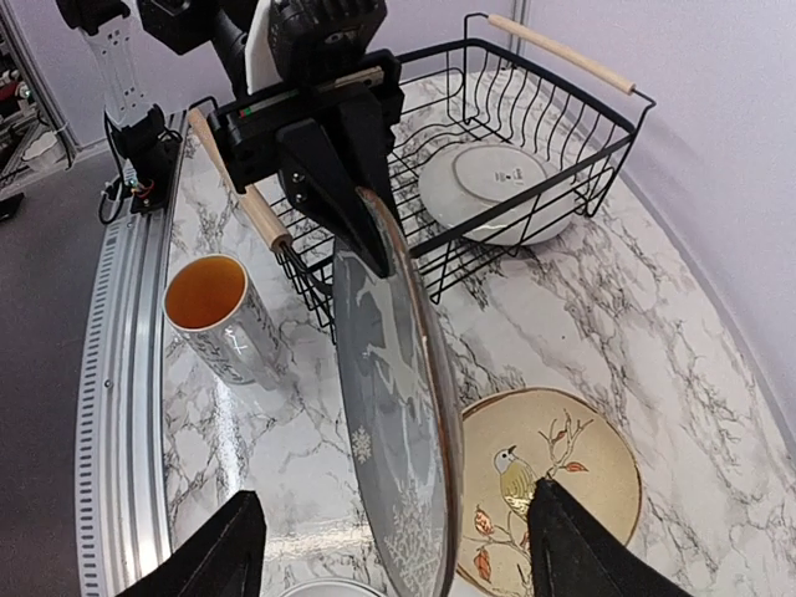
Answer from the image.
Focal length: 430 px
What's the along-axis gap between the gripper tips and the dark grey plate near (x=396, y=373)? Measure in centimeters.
11 centimeters
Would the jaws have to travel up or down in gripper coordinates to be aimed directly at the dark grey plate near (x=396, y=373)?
down
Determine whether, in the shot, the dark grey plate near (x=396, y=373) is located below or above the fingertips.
above
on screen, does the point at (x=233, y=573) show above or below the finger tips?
below
